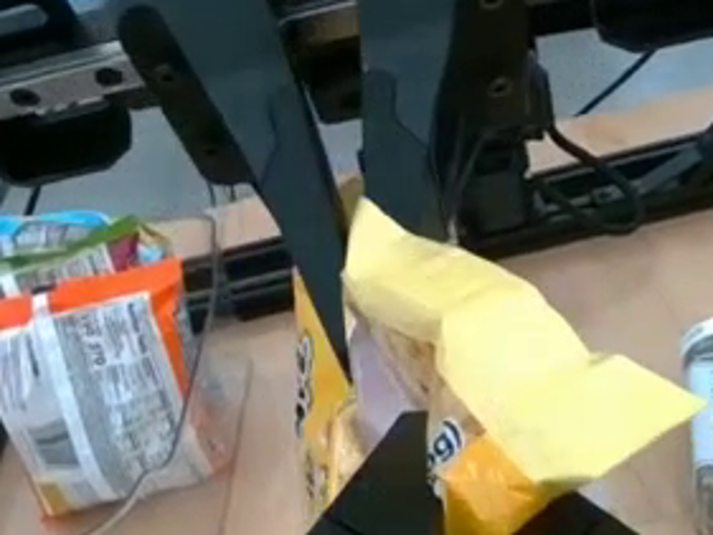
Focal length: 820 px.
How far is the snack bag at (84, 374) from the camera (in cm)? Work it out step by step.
Real span ≈ 12.6 cm
Edges: (63, 281), (114, 501)
Span in the image = √((114 - 63)² + (501 - 281)²) = 226 px
Depth = focal length × real span / span in the image = 820 × 12.6 / 226 = 45.7 cm
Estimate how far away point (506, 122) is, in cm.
17.8
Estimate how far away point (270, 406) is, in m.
0.513
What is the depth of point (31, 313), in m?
0.422
